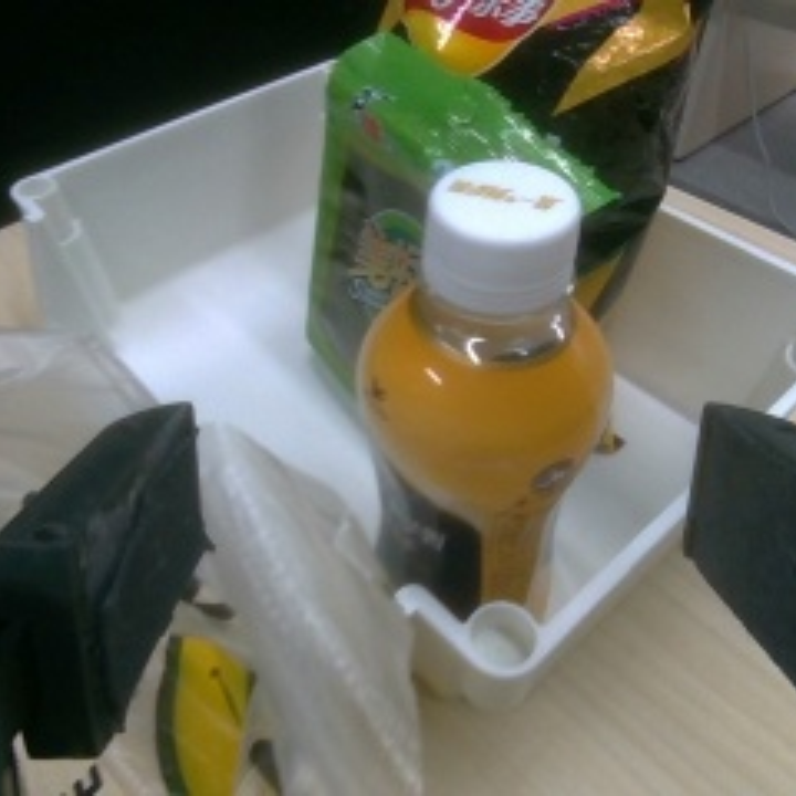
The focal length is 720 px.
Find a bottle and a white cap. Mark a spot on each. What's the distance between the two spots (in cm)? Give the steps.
Bottle: at (482, 376), depth ≈ 14.9 cm
White cap: at (502, 207), depth ≈ 13.5 cm
Offset in the image plane ≈ 3.1 cm
Depth offset = 14.9 - 13.5 = 1.4 cm
Straight-line distance = sqrt(offset in the image plane^2 + depth offset^2) = sqrt(3.1^2 + 1.4^2) = 3.4 cm
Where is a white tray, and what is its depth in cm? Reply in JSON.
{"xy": [170, 220], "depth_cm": 37.0}
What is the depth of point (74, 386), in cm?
19.3
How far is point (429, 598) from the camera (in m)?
0.178
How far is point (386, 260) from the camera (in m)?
0.266
